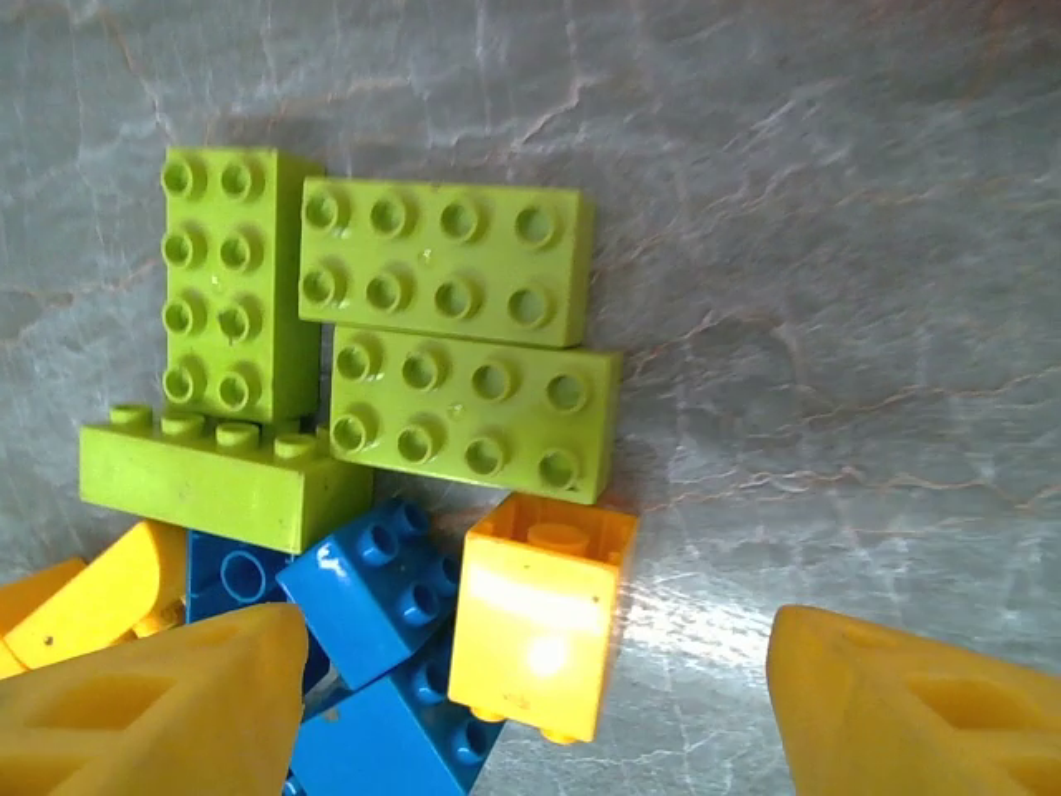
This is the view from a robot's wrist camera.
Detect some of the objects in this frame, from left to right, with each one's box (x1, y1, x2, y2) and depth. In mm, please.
- yellow toy brick: [5, 521, 187, 668]; 156 mm
- green toy brick: [80, 405, 371, 554]; 141 mm
- green toy brick: [161, 148, 322, 423]; 155 mm
- blue toy brick: [186, 531, 330, 692]; 161 mm
- blue toy brick: [279, 501, 459, 690]; 141 mm
- blue toy brick: [292, 629, 502, 796]; 141 mm
- green toy brick: [298, 179, 593, 348]; 134 mm
- green toy brick: [330, 327, 622, 504]; 137 mm
- yellow toy brick: [449, 494, 637, 743]; 129 mm

